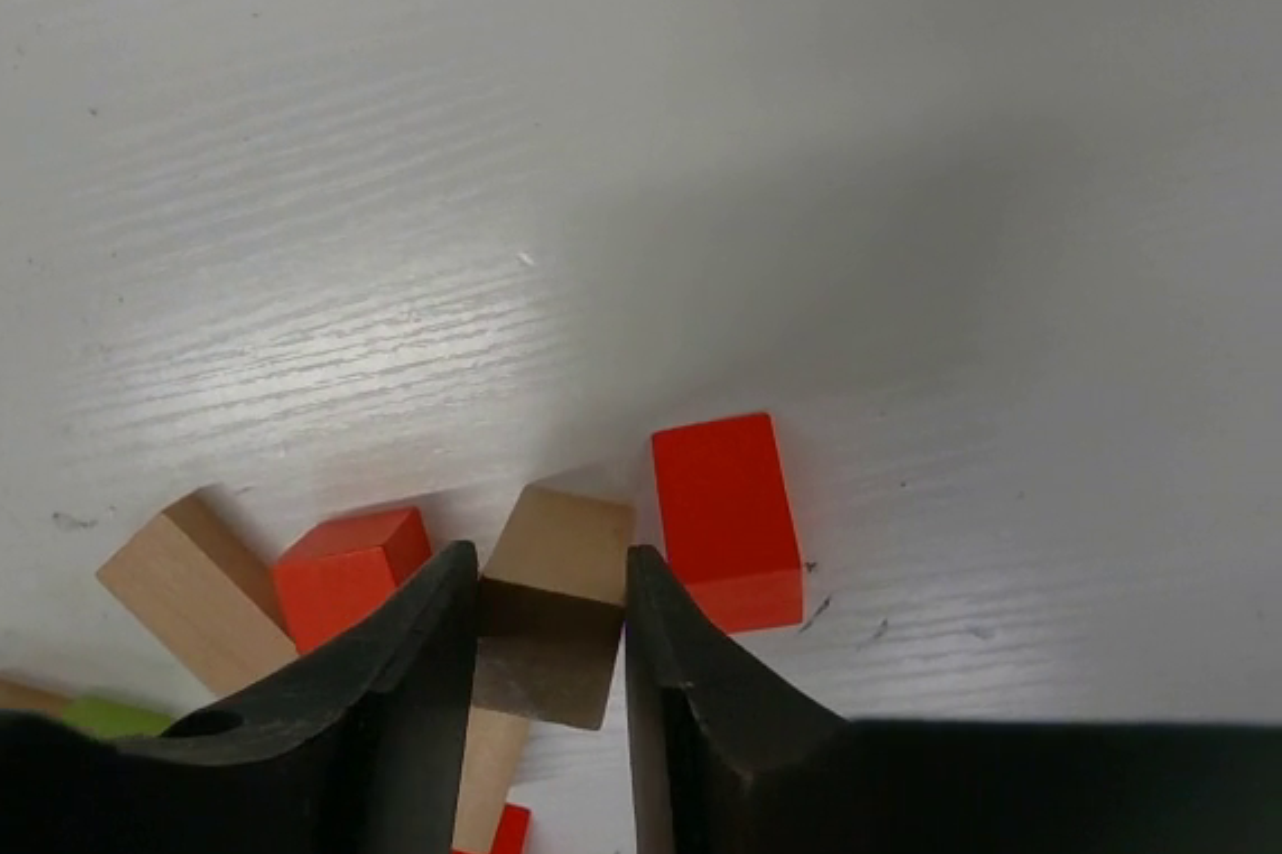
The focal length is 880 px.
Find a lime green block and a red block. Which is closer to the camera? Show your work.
Lime green block: pixel (99, 716), depth ≈ 21.0 cm
Red block: pixel (731, 545), depth ≈ 17.0 cm
Compare the depths: 17.0 < 21.0
Closer to the camera: red block
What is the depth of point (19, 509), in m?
0.203
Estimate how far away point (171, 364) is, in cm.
19.0
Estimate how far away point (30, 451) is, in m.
0.199
